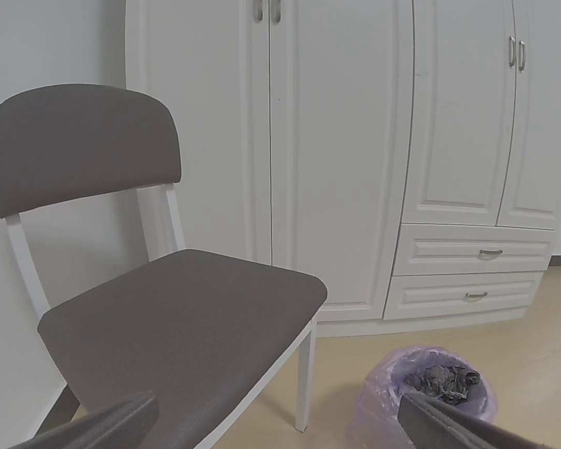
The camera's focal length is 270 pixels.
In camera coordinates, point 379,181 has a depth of 765 millimeters.
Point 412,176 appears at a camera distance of 762 millimeters.
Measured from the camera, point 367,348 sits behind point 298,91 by 187 millimeters.
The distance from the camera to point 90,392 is 206 millimeters.
